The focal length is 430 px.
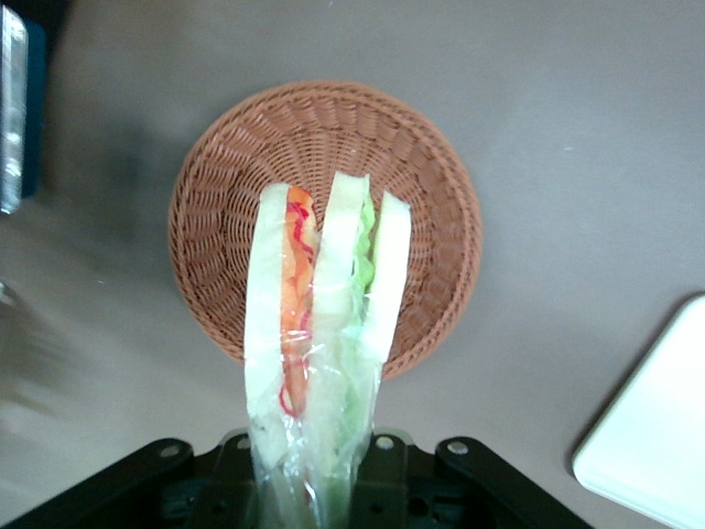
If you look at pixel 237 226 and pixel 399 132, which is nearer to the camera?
pixel 399 132

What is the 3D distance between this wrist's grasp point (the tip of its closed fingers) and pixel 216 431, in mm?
413

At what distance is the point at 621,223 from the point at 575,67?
16.0cm

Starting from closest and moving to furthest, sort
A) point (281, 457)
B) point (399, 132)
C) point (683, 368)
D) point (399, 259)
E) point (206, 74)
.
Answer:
point (281, 457) → point (399, 259) → point (399, 132) → point (206, 74) → point (683, 368)

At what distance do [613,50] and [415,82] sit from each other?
18.4 centimetres

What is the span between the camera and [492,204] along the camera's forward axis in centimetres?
43.5

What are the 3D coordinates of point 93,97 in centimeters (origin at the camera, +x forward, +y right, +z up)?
(42.5, -26.3, 17.3)

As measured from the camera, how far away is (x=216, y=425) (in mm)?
516

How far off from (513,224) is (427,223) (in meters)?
0.09

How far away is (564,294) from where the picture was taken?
1.496 ft

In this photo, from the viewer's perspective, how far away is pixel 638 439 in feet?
1.61

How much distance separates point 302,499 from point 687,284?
1.655ft

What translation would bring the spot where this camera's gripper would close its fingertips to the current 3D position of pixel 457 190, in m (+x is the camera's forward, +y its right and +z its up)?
(0.212, 0.102, 0.123)

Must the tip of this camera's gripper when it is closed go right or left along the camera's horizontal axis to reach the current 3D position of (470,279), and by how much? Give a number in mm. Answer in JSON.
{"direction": "right", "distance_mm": 120}

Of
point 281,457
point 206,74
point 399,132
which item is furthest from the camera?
point 206,74

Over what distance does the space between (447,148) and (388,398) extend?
0.29 m

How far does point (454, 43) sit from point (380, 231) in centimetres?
34.7

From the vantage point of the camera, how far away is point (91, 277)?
47.4cm

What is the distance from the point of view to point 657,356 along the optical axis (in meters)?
0.46

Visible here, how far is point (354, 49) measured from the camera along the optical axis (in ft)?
1.32

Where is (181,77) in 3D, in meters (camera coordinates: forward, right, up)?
(0.417, -0.171, 0.189)

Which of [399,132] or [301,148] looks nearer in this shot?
[399,132]

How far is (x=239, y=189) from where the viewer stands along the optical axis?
43.3 cm

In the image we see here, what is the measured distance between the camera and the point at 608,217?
433mm

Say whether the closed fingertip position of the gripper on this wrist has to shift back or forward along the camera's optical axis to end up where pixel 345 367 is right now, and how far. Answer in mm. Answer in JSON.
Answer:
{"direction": "back", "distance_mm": 49}

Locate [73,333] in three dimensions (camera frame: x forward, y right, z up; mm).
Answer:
(492, -327, -73)

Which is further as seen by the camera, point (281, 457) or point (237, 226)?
point (237, 226)
